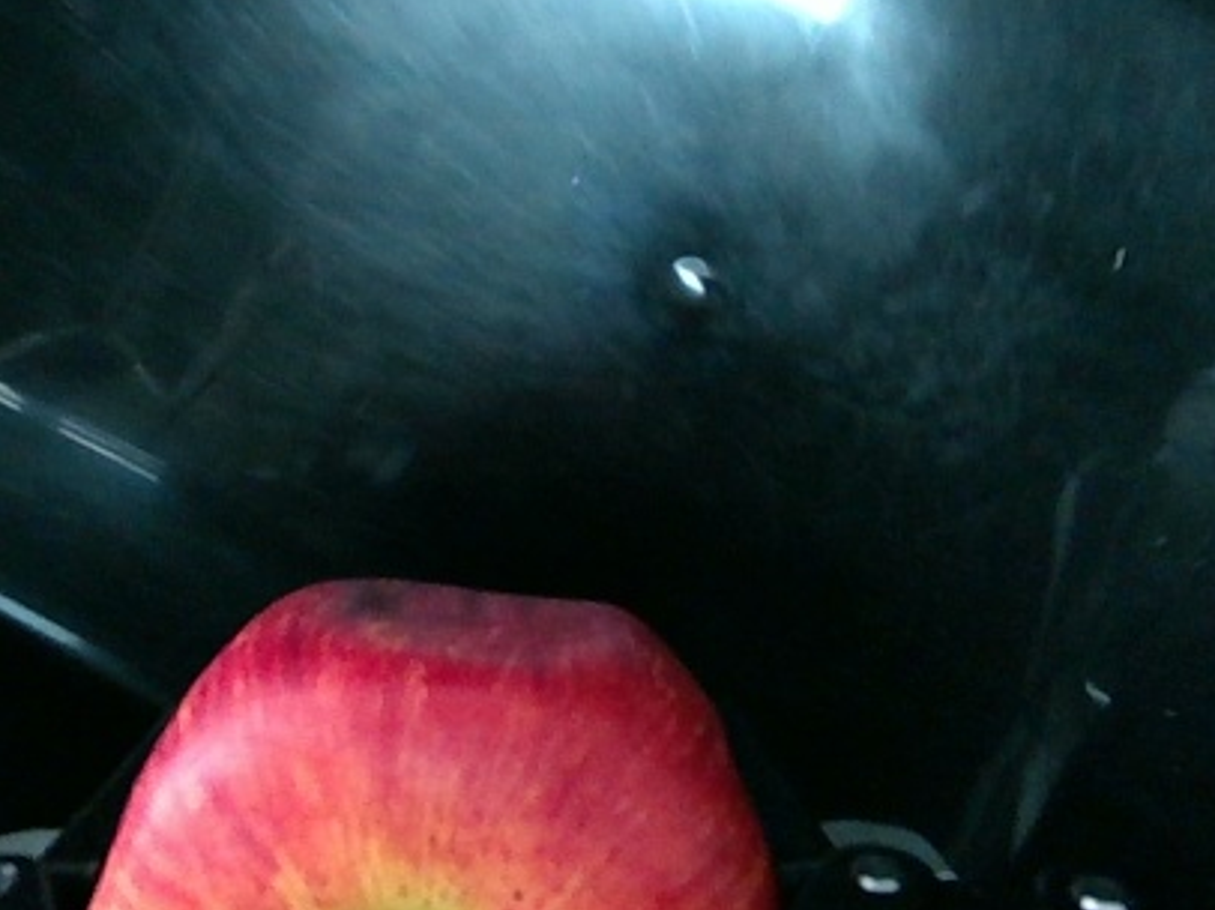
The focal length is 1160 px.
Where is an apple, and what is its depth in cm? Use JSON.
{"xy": [426, 800], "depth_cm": 8.9}
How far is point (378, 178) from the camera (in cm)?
19.4
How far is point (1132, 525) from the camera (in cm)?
19.3
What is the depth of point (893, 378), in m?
0.19
